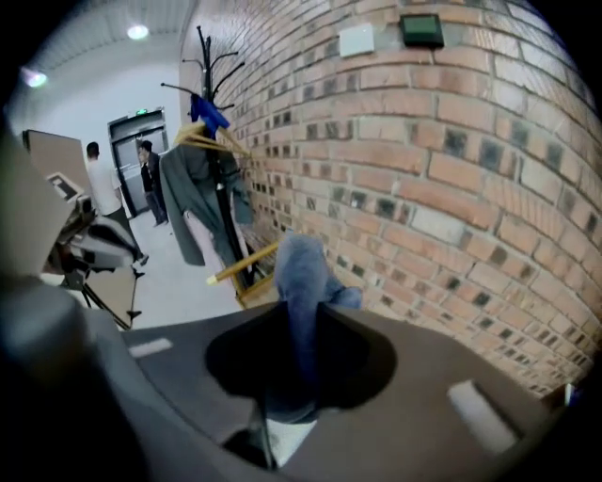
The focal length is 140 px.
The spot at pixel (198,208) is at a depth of 58.4 cm.
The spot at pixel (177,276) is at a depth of 135.1 cm.
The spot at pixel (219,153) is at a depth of 59.6 cm.
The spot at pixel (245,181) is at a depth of 82.8 cm.
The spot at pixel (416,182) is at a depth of 24.9 cm.
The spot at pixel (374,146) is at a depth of 27.9 cm.
